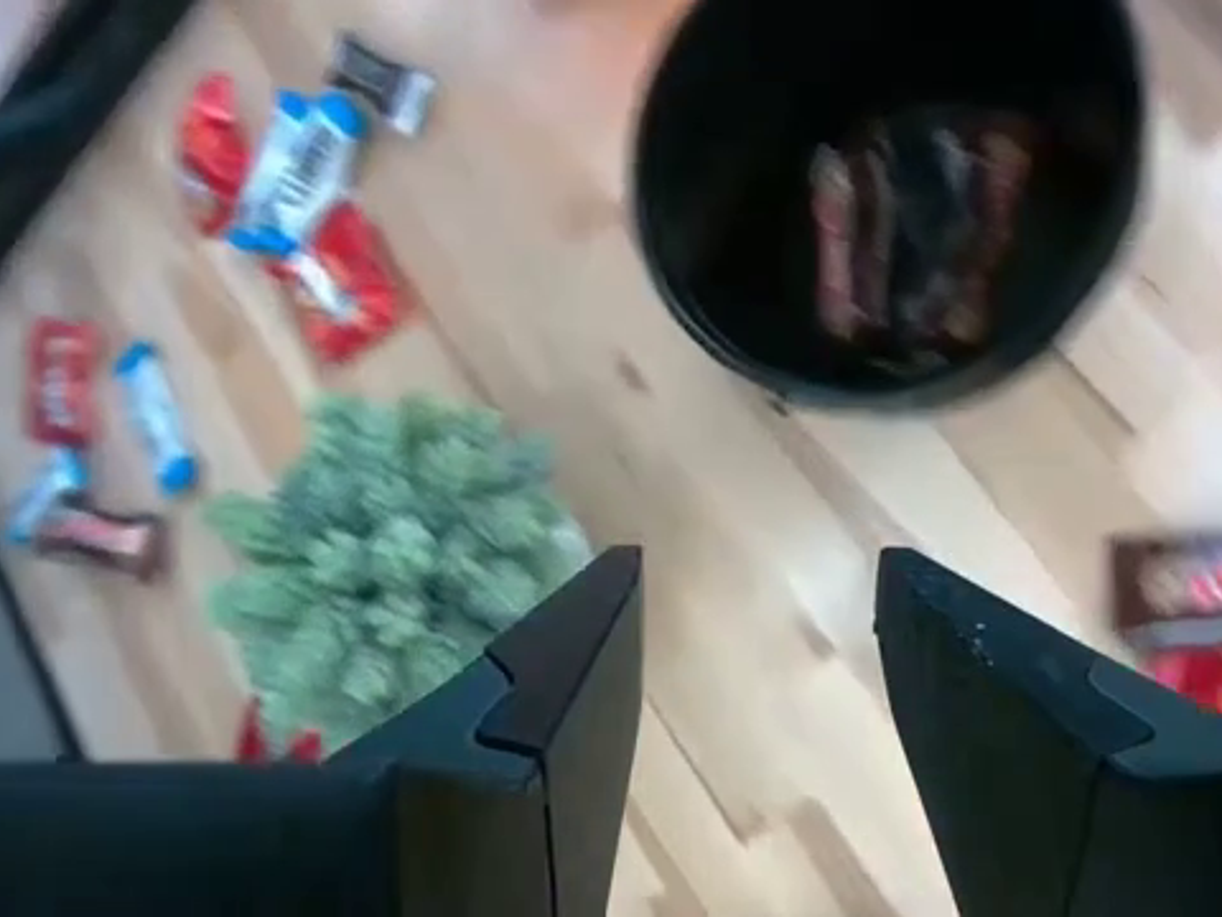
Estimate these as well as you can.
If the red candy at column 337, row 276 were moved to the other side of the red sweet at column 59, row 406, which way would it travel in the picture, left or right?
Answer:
left
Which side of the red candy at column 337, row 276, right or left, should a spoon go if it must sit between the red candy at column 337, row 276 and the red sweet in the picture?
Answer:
left
